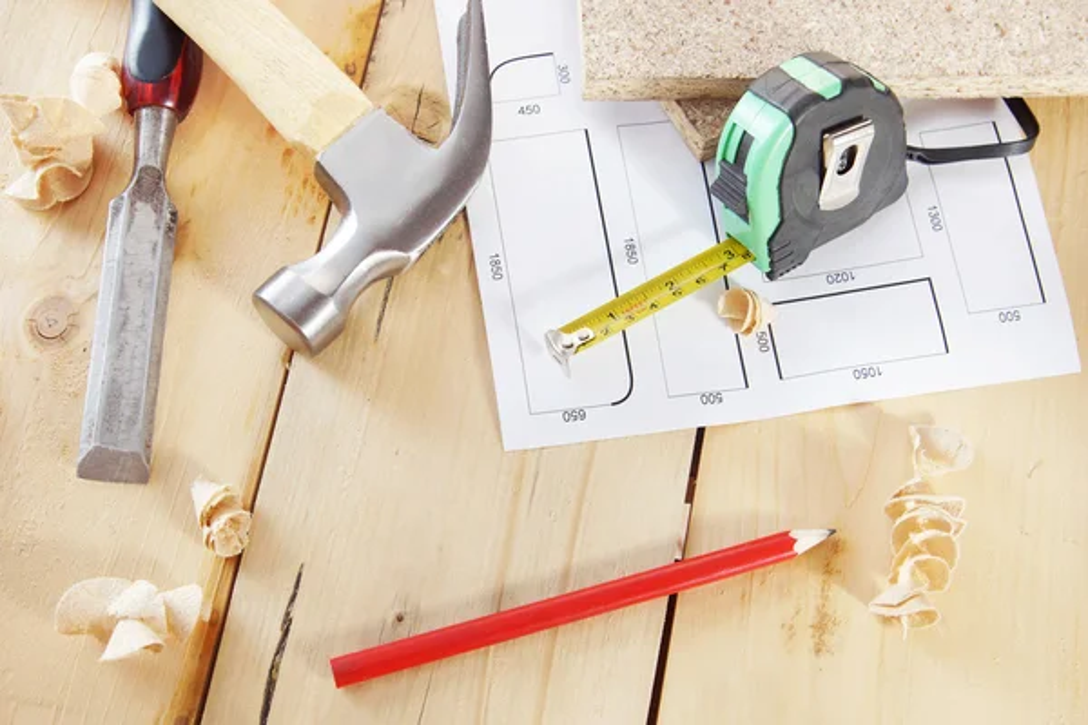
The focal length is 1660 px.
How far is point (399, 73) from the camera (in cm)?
63.2
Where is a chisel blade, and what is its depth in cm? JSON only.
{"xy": [131, 319], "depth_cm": 59.4}
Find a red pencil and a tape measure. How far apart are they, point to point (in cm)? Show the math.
Red pencil: pixel (573, 606), depth ≈ 57.6 cm
Tape measure: pixel (789, 183), depth ≈ 58.0 cm
Offset across the image ≈ 16.5 cm
Depth offset = 58.0 − 57.6 = 0.4 cm
Total distance = √(offset across the image² + depth offset²) = √(16.5² + 0.4²) = 16.5 cm
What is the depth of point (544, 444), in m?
0.599
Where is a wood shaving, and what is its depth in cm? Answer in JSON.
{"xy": [923, 531], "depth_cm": 58.7}
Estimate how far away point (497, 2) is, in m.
0.635
